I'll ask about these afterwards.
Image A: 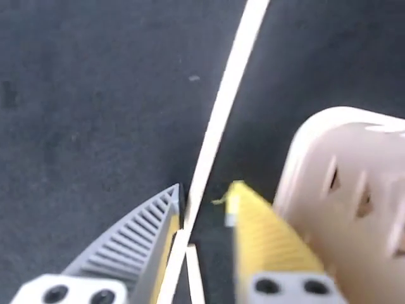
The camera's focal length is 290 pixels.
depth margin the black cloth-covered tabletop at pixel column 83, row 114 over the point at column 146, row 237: 25 millimetres
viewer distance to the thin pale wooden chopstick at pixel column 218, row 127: 125 millimetres
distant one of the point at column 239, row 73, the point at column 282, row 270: the point at column 239, row 73
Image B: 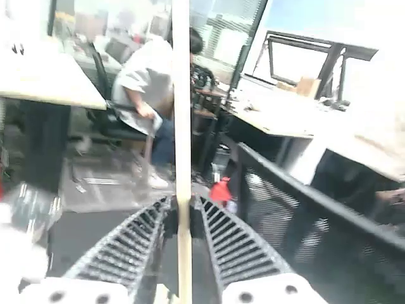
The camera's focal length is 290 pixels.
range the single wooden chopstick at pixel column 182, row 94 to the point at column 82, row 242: 511 millimetres
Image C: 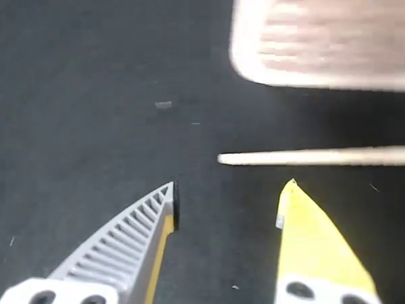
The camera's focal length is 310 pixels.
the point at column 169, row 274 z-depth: 174 millimetres
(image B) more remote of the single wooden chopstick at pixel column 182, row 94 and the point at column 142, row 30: the point at column 142, row 30
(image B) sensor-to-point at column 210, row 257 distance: 92 millimetres
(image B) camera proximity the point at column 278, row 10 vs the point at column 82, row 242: the point at column 82, row 242
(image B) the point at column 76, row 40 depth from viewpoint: 2412 millimetres
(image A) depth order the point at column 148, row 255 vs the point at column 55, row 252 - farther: the point at column 55, row 252
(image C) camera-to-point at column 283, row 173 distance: 174 millimetres
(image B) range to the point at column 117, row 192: 1814 millimetres
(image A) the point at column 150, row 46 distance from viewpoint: 114 millimetres
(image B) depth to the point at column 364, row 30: 2142 millimetres
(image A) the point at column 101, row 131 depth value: 123 millimetres
